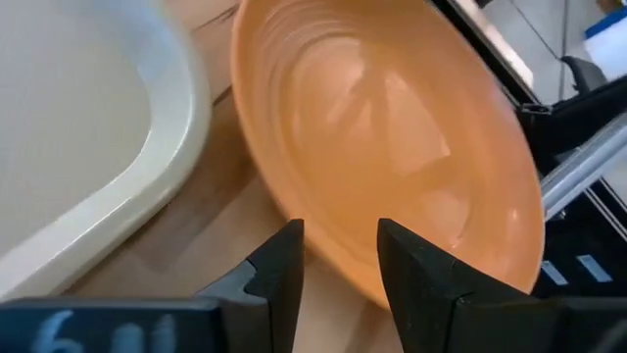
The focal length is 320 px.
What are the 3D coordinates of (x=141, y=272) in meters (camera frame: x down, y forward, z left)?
(0.034, 0.117, 0.065)

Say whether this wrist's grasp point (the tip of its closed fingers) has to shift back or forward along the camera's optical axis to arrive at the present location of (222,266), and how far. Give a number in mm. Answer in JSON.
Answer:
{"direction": "forward", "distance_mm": 25}

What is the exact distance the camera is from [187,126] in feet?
0.414

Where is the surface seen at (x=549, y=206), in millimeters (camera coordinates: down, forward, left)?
(23, 269, -200)

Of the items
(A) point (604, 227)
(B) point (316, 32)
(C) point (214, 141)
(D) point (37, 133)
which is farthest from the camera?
(A) point (604, 227)

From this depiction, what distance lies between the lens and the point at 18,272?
0.092 m

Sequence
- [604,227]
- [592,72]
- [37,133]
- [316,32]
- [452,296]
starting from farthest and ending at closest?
[592,72]
[604,227]
[316,32]
[37,133]
[452,296]

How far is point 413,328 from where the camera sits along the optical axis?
0.077 metres

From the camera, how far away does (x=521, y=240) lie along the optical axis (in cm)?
21.0

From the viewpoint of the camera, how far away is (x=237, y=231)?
0.143 meters

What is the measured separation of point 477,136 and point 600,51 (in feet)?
14.787

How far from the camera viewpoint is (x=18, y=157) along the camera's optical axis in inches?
4.33

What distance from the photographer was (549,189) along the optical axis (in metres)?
0.275

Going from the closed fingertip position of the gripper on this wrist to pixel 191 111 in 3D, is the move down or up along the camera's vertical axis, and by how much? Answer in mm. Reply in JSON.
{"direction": "up", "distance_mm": 47}

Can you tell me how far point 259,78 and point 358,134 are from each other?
0.076 metres

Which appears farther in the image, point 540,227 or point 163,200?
point 540,227

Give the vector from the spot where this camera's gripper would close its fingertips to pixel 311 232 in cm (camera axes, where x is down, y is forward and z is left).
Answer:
(0.3, 2.1, 1.2)

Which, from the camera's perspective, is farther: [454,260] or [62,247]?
[62,247]

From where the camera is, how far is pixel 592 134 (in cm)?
28.0

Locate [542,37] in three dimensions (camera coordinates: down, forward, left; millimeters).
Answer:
(-1331, 2946, -2126)

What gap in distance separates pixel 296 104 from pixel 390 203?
84mm

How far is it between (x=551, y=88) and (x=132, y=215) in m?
3.343

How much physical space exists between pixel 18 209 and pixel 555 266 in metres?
0.494

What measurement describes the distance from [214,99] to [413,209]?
0.456 feet

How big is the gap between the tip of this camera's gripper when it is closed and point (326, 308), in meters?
0.063

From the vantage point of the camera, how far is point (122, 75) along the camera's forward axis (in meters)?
0.138
